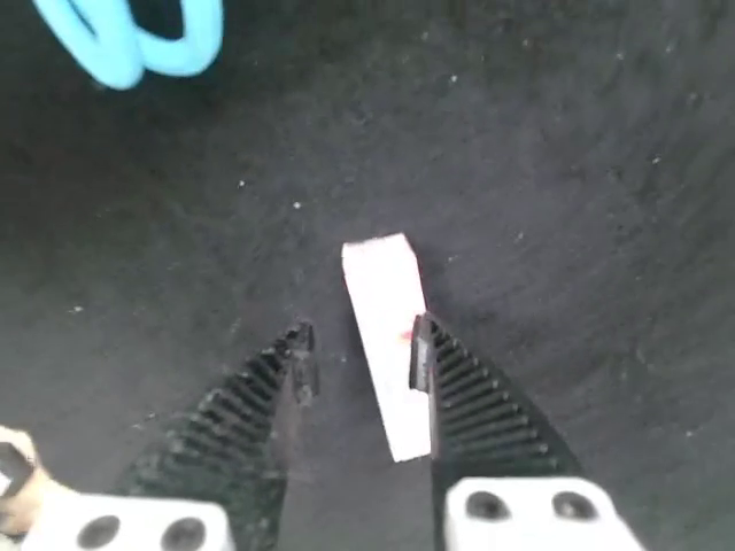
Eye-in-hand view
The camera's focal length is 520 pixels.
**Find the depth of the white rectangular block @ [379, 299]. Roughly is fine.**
0.13 metres

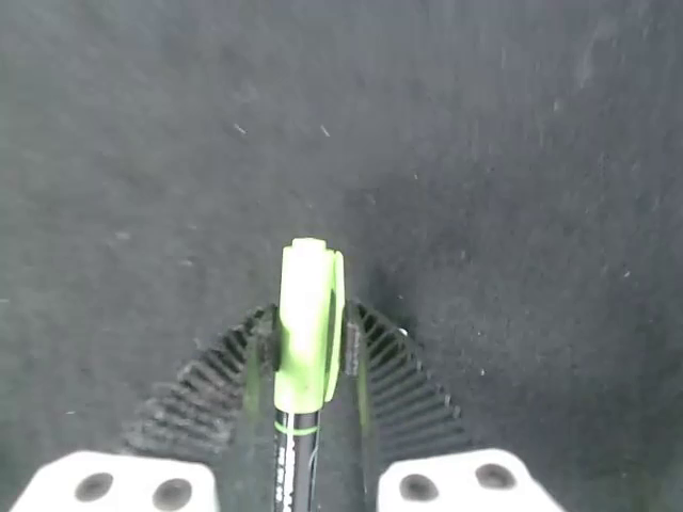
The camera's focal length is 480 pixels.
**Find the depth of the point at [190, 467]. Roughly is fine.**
0.08 metres

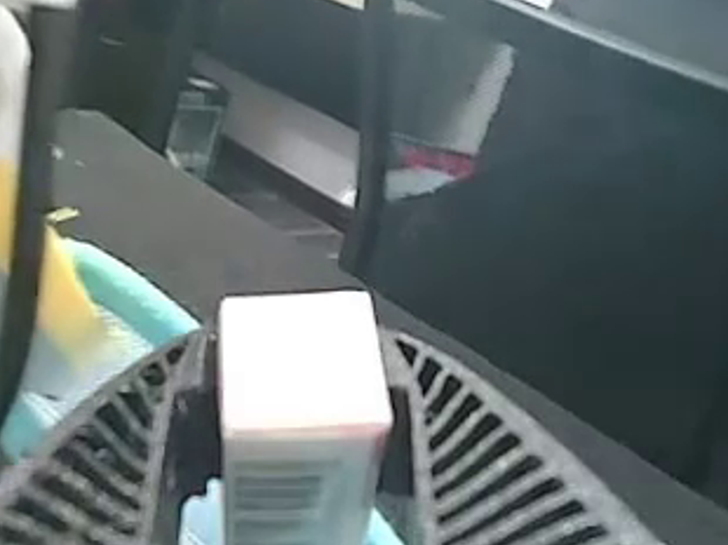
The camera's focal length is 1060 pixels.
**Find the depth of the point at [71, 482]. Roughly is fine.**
0.10 metres

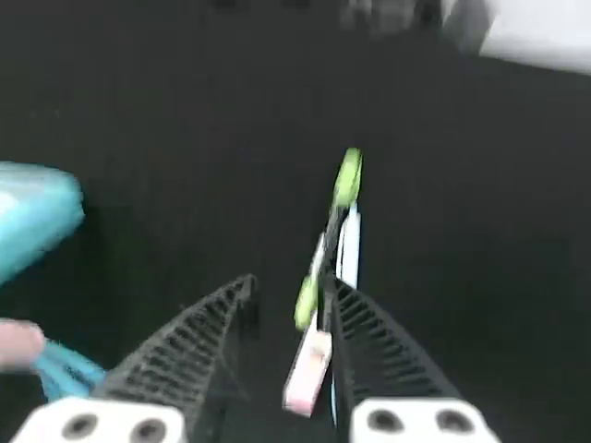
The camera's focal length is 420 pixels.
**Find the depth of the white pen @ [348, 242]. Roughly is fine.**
0.29 metres

